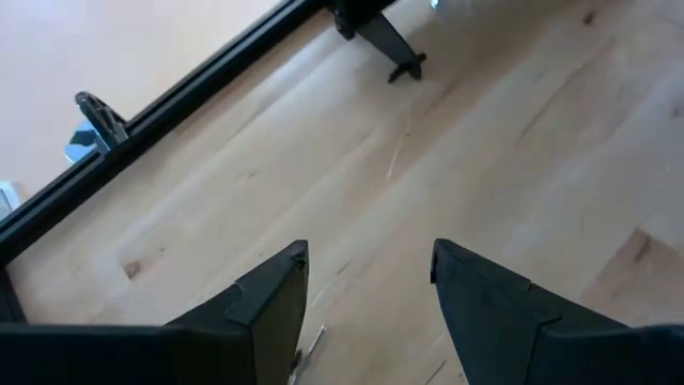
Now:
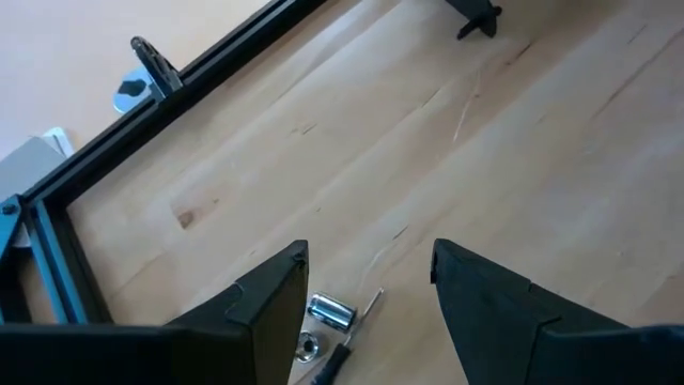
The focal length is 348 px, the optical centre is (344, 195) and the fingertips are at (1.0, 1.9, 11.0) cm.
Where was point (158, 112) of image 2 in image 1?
[104, 164]
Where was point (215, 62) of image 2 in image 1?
[164, 111]
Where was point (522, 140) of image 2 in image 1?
[449, 174]
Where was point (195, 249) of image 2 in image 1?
[141, 299]
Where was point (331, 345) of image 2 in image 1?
out of view
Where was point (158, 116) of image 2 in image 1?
[104, 168]
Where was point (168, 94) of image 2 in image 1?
[113, 147]
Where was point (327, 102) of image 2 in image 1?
[271, 145]
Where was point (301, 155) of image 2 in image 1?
[247, 199]
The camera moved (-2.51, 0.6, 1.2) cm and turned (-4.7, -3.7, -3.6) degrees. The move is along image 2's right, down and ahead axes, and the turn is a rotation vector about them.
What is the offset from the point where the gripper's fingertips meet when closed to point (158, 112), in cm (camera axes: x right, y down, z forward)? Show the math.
In image 1: (104, 164)
Lens distortion: small
Without the rotation = (104, 164) rotated by (4.7, 3.7, 3.6) degrees = (136, 123)
Disparity in x = 136 - 158 = -22 px
Pixels from centre = 136 - 344 = -208 px
Depth = (focal length * move right - pixels from centre * move ahead) / disparity = (348 * (-2.51) - (-208) * 1.2) / (-22) = (-873.48 - (-249.6)) / (-22) = -623.88 / (-22) = 28.4 cm
Right of the camera: about -15.4 cm
Down from the camera: about -6.8 cm
Offset = (right, down, depth) - fingertips = (-15.4, -6.8, 28.4) - (1.0, 1.9, 11.0) = (-16.4, -8.7, 17.4) cm
Between the fingers? no
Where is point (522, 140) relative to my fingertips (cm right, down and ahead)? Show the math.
In image 1: (449, 174)
Lens distortion: small
Without the rotation = (449, 174) rotated by (4.7, 3.7, 3.6) degrees = (477, 152)
Disparity in x = 477 - 522 = -45 px
Pixels from centre = 477 - 344 = 133 px
Depth = (focal length * move right - pixels from centre * move ahead) / disparity = (348 * (-2.51) - 133 * 1.2) / (-45) = (-873.48 - 159.6) / (-45) = -1033.08 / (-45) = 23.0 cm
Right of the camera = (x - centre x) * depth / focal length = (522 - 344) * 23.0 / 348 = 11.8 cm
Down from the camera = (y - centre y) * depth / focal length = (140 - 195) * 23.0 / 348 = -3.6 cm
Offset = (right, down, depth) - fingertips = (11.8, -3.6, 23.0) - (1.0, 1.9, 11.0) = (10.8, -5.5, 12.0) cm
Between the fingers? no
